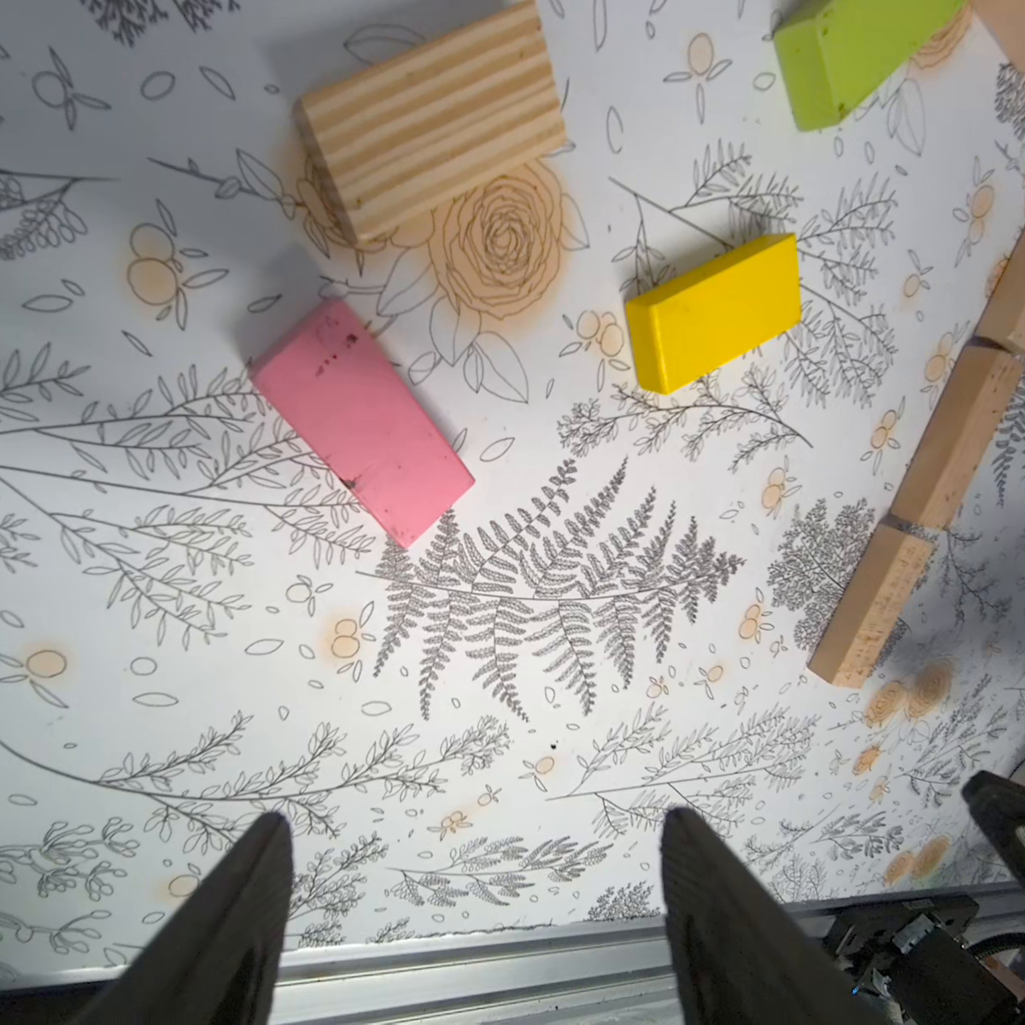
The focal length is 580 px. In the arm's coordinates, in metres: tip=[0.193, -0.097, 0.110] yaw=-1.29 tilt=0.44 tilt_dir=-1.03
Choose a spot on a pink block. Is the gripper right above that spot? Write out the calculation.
Pink block: pixel (360, 422)
Where the gripper would land: (339, 579)
Offset right in the image: about 0.006 m
Offset up in the image: about 0.048 m
Image right, in the arm's axes = (cos(yaw), sin(yaw)) = (cos(-1.29), sin(-1.29)) = (0.277, -0.961)
Image up, in the arm's axes = (-sin(yaw), cos(yaw)) = (0.961, 0.277)
Move = offset right * image right + offset up * image up = 0.006 * (0.277, -0.961) + 0.048 * (0.961, 0.277) = (0.048, 0.008) m
New position = tip + move = (0.193, -0.097) + (0.048, 0.008) = (0.241, -0.089) m
Length of the move = sqrt(0.048^2 + 0.008^2) = 0.049 m
Lined up (within 0.02 m)? 0.049 >= 0.02, so no
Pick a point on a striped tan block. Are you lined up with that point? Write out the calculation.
Striped tan block: pixel (430, 115)
Where the gripper would land: (339, 579)
Offset right in the image: about 0.025 m
Offset up in the image: about 0.113 m
Image right, in the arm's axes = (cos(yaw), sin(yaw)) = (cos(-1.29), sin(-1.29)) = (0.277, -0.961)
Image up, in the arm's axes = (-sin(yaw), cos(yaw)) = (0.961, 0.277)
Move = offset right * image right + offset up * image up = 0.025 * (0.277, -0.961) + 0.113 * (0.961, 0.277) = (0.116, 0.007) m
New position = tip + move = (0.193, -0.097) + (0.116, 0.007) = (0.309, -0.090) m
Length of the move = sqrt(0.116^2 + 0.007^2) = 0.116 m
Lined up (within 0.02 m)? 0.116 >= 0.02, so no
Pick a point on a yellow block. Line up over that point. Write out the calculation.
Yellow block: pixel (714, 310)
Where the gripper would land: (339, 579)
Offset right in the image: about 0.119 m
Offset up in the image: about 0.072 m
Image right, in the arm's axes = (cos(yaw), sin(yaw)) = (cos(-1.29), sin(-1.29)) = (0.277, -0.961)
Image up, in the arm's axes = (-sin(yaw), cos(yaw)) = (0.961, 0.277)
Move = offset right * image right + offset up * image up = 0.119 * (0.277, -0.961) + 0.072 * (0.961, 0.277) = (0.102, -0.094) m
New position = tip + move = (0.193, -0.097) + (0.102, -0.094) = (0.295, -0.191) m
Length of the move = sqrt(0.102^2 + (-0.094)^2) = 0.139 m
Lined up already (within 0.02 m)? 0.139 >= 0.02, so no
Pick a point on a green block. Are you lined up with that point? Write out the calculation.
Green block: pixel (855, 54)
Where the gripper would land: (339, 579)
Offset right in the image: about 0.157 m
Offset up in the image: about 0.138 m
Image right, in the arm's axes = (cos(yaw), sin(yaw)) = (cos(-1.29), sin(-1.29)) = (0.277, -0.961)
Image up, in the arm's axes = (-sin(yaw), cos(yaw)) = (0.961, 0.277)
Move = offset right * image right + offset up * image up = 0.157 * (0.277, -0.961) + 0.138 * (0.961, 0.277) = (0.176, -0.113) m
New position = tip + move = (0.193, -0.097) + (0.176, -0.113) = (0.369, -0.210) m
Length of the move = sqrt(0.176^2 + (-0.113)^2) = 0.209 m
Lined up (within 0.02 m)? 0.209 >= 0.02, so no
